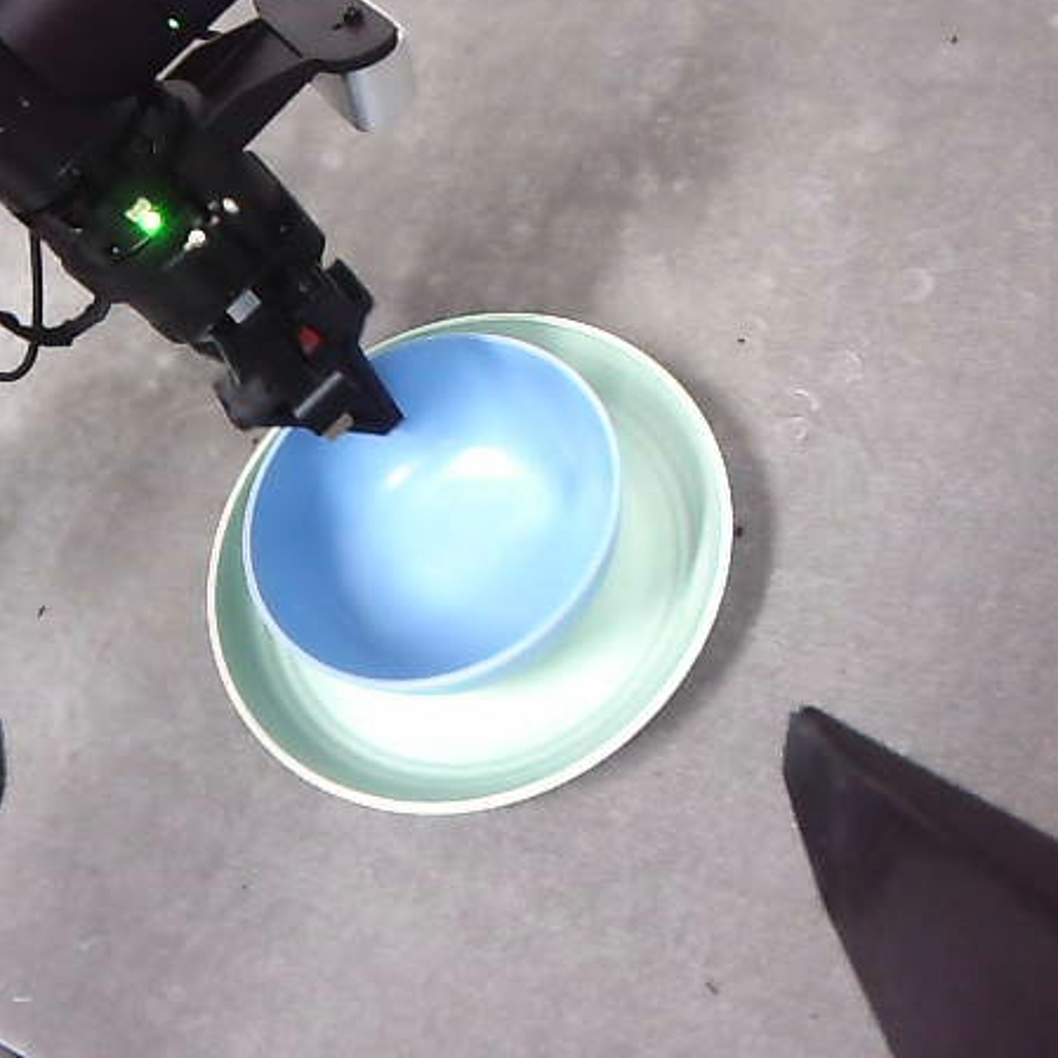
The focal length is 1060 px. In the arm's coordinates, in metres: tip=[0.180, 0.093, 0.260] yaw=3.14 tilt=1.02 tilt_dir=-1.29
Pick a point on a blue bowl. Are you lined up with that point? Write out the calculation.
Blue bowl: pixel (434, 512)
Where the gripper would land if lowered vertically: (731, 1022)
Error right in the image ~ -0.080 m
Error up in the image ~ 0.181 m
Image right, in the arm's axes = (cos(yaw), sin(yaw)) = (cos(3.14), sin(3.14)) = (-1.000, 0.002)
Image up, in the arm's axes = (-sin(yaw), cos(yaw)) = (-0.002, -1.000)
Move = error right * image right + error up * image up = -0.080 * (-1.000, 0.002) + 0.181 * (-0.002, -1.000) = (0.080, -0.181) m
Goal = tip + move = (0.180, 0.093) + (0.080, -0.181) = (0.260, -0.088) m
Distance to move = sqrt(0.080**2 + (-0.181)**2) = 0.198 m
Lined up (within 0.02 m)? 0.198 >= 0.02, so no
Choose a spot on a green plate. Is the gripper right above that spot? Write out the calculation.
Green plate: pixel (656, 566)
Where the gripper would land if lowered vertically: (731, 1022)
Error right in the image ~ 0.000 m
Error up in the image ~ 0.143 m
Image right, in the arm's axes = (cos(yaw), sin(yaw)) = (cos(3.14), sin(3.14)) = (-1.000, 0.002)
Image up, in the arm's axes = (-sin(yaw), cos(yaw)) = (-0.002, -1.000)
Move = error right * image right + error up * image up = 0.000 * (-1.000, 0.002) + 0.143 * (-0.002, -1.000) = (0.000, -0.143) m
Goal = tip + move = (0.180, 0.093) + (0.000, -0.143) = (0.180, -0.050) m
Distance to move = sqrt(0.000**2 + (-0.143)**2) = 0.143 m
Lined up (within 0.02 m)? 0.143 >= 0.02, so no
